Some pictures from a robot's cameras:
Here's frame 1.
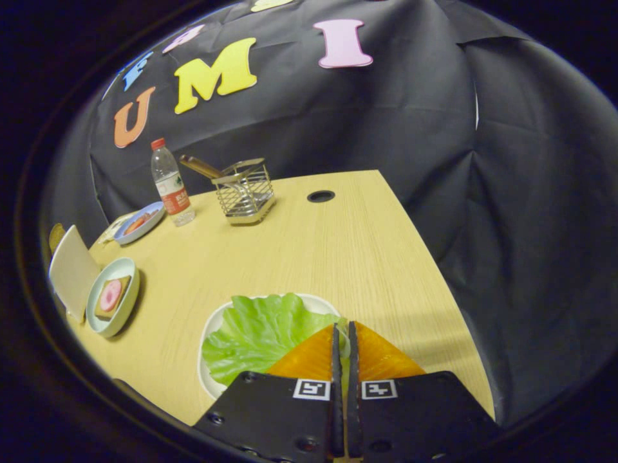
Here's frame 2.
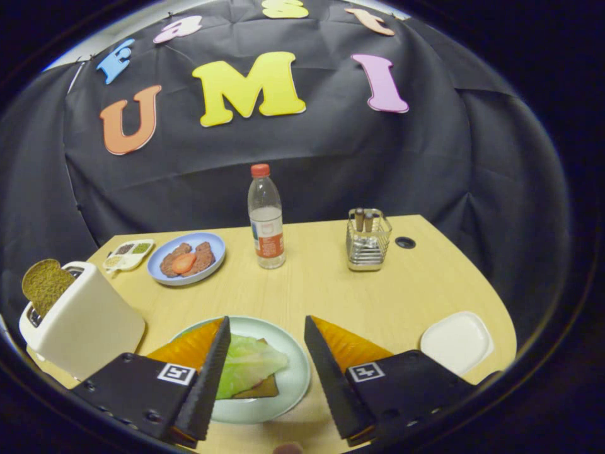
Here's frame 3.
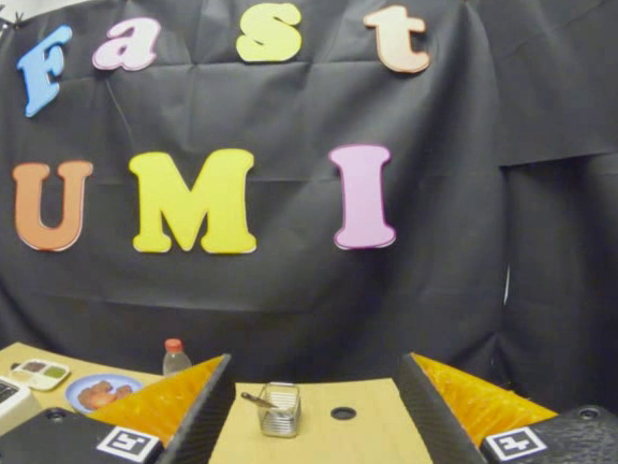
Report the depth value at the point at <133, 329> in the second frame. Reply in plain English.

The depth is 0.196 m.

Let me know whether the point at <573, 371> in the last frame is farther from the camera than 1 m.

No

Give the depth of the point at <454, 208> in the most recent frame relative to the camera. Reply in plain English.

Looks like 0.894 m.

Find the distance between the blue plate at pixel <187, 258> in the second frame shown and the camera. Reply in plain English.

Looks like 0.414 m.

